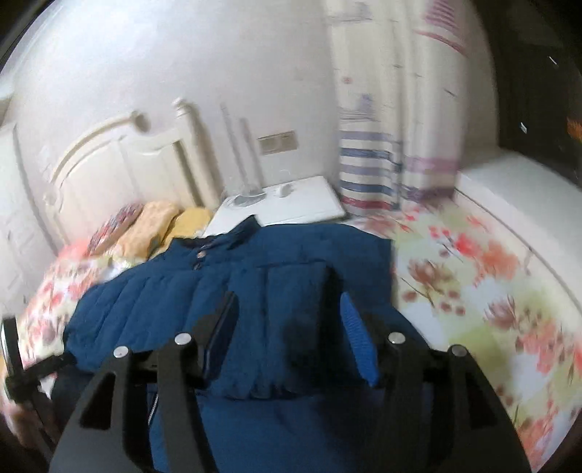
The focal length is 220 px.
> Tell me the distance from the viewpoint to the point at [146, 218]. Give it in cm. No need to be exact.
Looks like 87 centimeters.
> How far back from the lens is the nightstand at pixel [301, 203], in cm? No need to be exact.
Looks like 81 centimeters.
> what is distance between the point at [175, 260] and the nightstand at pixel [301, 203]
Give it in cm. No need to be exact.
Best guess: 54 centimeters.
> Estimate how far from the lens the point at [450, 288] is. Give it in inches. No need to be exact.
About 8 inches from the camera.
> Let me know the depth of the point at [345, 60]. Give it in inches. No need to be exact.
It's about 21 inches away.
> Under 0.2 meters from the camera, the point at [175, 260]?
no
